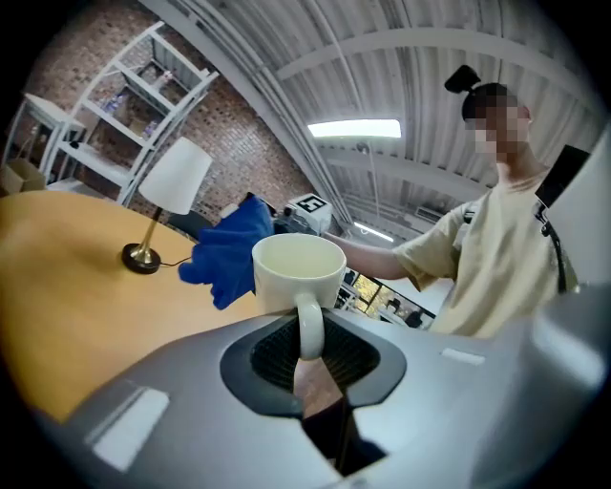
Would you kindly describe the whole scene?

A pale mug is at the gripper in the foreground, with a blue cloth-like or glove-like item just behind it and a lamp standing on a wooden table to the left. A person in a pale yellow T-shirt, with their face pixelated, reaches in from the right. Behind them are a brick wall, white shelves and a corrugated ceiling with bright lights.

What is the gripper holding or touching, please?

A white mug, by its handle

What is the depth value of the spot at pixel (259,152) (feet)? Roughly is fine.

About 7 ft

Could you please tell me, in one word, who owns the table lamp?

Unknown

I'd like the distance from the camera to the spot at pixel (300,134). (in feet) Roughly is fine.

About 7 ft

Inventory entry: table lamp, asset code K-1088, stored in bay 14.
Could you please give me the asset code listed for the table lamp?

K-1088

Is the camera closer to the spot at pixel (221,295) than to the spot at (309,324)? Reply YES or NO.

NO

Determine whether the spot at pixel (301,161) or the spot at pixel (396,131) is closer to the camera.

The spot at pixel (396,131)

